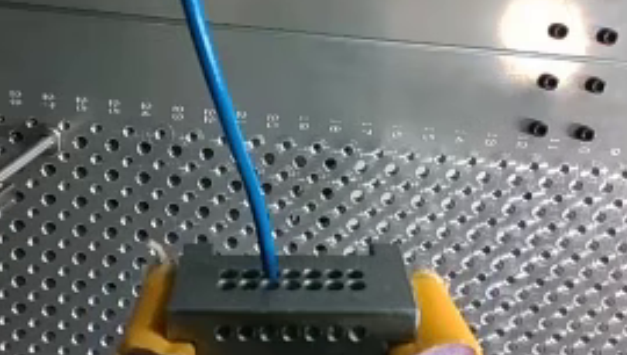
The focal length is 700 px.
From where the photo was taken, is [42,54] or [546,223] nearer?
[42,54]

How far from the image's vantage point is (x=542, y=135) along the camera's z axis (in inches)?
17.63

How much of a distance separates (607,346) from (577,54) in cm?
20.8

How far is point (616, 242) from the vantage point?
47.7cm

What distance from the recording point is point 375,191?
0.46 meters

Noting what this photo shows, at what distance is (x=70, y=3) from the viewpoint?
1.360ft

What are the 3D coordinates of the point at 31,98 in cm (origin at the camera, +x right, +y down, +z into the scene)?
(-17.6, -4.9, 43.0)

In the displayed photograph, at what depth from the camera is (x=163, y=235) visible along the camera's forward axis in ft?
1.51

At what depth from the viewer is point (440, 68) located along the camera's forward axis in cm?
43.7

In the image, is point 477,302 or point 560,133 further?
point 477,302

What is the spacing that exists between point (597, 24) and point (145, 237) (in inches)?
12.36

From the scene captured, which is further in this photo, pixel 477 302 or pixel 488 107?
pixel 477 302

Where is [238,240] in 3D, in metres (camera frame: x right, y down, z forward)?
(-0.050, 0.042, 0.464)

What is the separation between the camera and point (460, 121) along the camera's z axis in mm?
448

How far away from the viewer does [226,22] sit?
42.3cm

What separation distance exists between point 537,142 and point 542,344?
14.7 centimetres

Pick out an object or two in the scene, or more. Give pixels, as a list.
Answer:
- grey connector (286,298)
- blue cable (214,91)

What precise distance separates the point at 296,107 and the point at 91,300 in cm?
19.3
